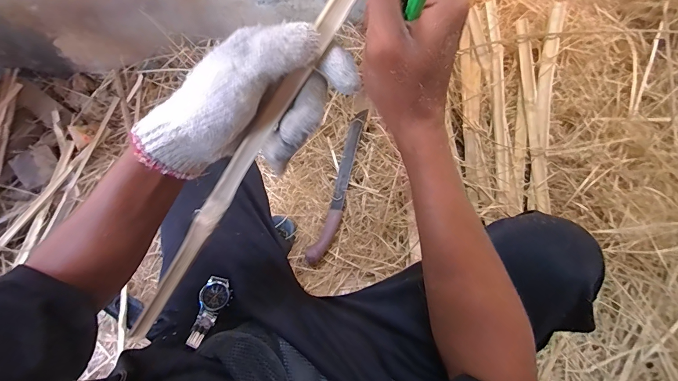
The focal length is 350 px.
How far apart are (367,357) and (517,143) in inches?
26.46

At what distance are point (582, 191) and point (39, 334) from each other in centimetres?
94.7

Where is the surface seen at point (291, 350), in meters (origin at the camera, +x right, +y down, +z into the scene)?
(-0.057, 0.190, 0.411)

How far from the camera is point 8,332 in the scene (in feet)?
0.816

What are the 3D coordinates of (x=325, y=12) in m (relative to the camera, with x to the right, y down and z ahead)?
(-0.009, -0.113, 0.220)

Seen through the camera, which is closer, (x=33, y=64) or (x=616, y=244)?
(x=616, y=244)

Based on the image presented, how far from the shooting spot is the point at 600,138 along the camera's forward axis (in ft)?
2.665

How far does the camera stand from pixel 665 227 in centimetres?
70.6

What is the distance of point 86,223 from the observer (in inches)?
11.07

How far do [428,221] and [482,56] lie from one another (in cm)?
76.1

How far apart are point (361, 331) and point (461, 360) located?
0.504 ft

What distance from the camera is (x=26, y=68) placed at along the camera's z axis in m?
1.051

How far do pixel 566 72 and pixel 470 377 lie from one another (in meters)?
0.841

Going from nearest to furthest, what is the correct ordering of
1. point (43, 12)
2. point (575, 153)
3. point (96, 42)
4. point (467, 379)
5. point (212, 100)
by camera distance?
1. point (212, 100)
2. point (467, 379)
3. point (575, 153)
4. point (43, 12)
5. point (96, 42)

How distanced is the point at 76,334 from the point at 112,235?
0.102m

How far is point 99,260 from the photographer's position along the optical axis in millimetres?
296

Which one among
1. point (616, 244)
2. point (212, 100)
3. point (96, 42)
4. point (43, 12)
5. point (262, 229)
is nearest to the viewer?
point (212, 100)

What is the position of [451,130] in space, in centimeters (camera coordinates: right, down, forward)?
(27.7, -14.8, 85.3)

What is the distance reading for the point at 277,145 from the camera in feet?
0.805

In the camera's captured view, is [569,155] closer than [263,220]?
No

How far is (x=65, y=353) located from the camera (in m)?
0.293

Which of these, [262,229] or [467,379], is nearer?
[467,379]

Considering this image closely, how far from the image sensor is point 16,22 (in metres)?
0.909
